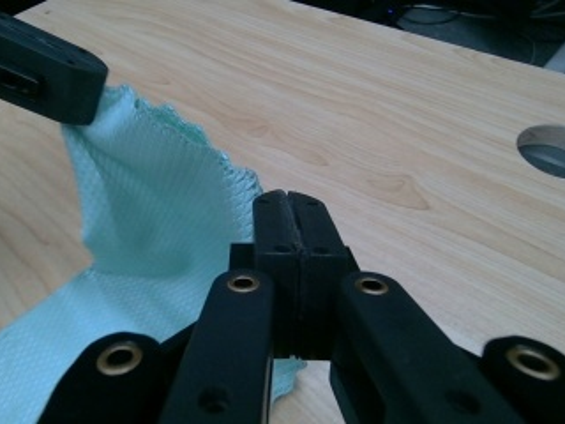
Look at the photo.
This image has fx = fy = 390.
[request] Find the difference in distance from the camera, the surface at (512,53) versus the surface at (493,112).
A. 1161 mm B. 1897 mm
[reply] A. 1161 mm
[request] Find the difference in distance from the camera, the cloth at (145,212) versus the surface at (226,318).
A. 106 mm B. 151 mm C. 74 mm
[reply] A. 106 mm
[request] Find the difference in distance from the camera, the surface at (378,34) versus the surface at (67,306).
A. 77 mm B. 157 mm C. 38 mm D. 19 mm
[reply] B. 157 mm
[request] At what distance from the camera does the surface at (415,112) appear?
A. 282 mm B. 493 mm
[reply] A. 282 mm
[request] Distance of the surface at (442,105) from the lens?
A. 196 mm B. 286 mm
[reply] B. 286 mm
